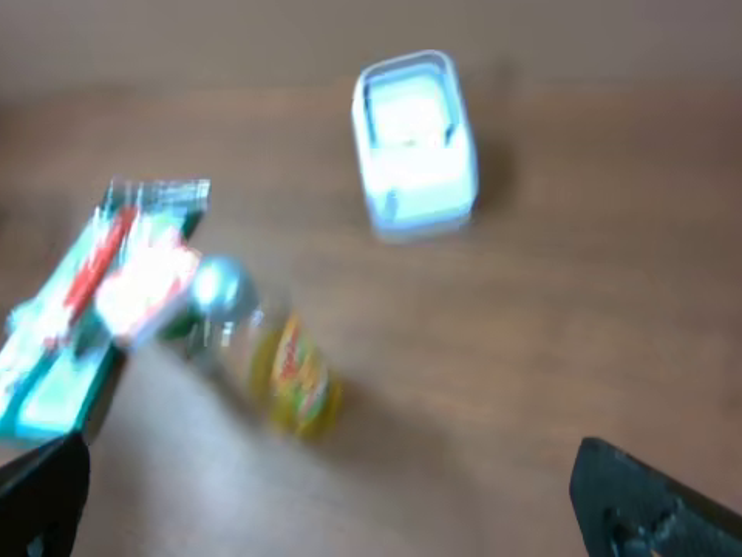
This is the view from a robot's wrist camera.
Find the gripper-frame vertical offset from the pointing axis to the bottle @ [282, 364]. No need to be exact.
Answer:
4 in down.
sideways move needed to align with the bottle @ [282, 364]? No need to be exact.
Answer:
1 in left.
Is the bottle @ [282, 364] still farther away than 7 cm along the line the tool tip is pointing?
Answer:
Yes.
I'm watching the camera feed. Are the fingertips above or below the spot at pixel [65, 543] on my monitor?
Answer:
Above.
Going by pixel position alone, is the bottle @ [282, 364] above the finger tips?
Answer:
Yes.
